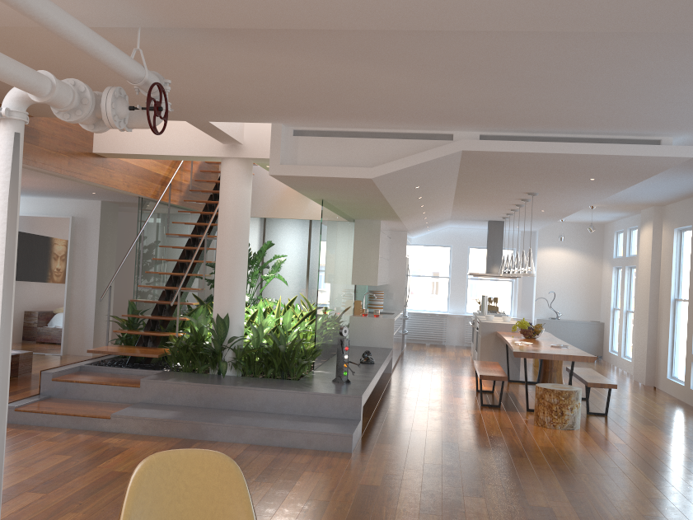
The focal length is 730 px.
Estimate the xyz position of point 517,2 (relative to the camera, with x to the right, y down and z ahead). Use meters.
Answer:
(0.70, -1.06, 3.00)

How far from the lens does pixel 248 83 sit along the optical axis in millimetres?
4903

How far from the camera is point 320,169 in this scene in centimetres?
615

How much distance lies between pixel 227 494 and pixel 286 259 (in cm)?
899

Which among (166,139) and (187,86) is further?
(166,139)

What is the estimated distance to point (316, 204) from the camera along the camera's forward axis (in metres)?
11.6

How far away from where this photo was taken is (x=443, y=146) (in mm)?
6023

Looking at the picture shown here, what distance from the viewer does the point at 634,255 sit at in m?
12.7

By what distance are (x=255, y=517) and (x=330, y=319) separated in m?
6.25

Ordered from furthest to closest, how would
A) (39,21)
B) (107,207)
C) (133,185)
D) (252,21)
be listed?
(107,207) → (133,185) → (252,21) → (39,21)

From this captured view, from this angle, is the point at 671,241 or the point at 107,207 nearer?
the point at 671,241

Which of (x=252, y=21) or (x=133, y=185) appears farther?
(x=133, y=185)

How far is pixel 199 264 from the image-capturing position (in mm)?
9322

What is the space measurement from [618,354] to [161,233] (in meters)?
8.42

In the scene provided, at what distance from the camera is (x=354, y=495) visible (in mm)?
4844

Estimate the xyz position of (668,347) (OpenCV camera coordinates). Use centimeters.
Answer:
(457, 124, 1039)

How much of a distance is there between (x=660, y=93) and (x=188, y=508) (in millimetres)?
3731

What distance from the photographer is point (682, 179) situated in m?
8.17

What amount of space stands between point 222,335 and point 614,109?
4223mm

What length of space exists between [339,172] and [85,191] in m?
4.87

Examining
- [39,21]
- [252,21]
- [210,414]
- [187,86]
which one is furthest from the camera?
[210,414]

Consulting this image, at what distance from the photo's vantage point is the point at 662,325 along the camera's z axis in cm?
1075

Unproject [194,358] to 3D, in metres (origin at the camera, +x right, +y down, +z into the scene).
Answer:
(-1.55, 1.01, 7.45)
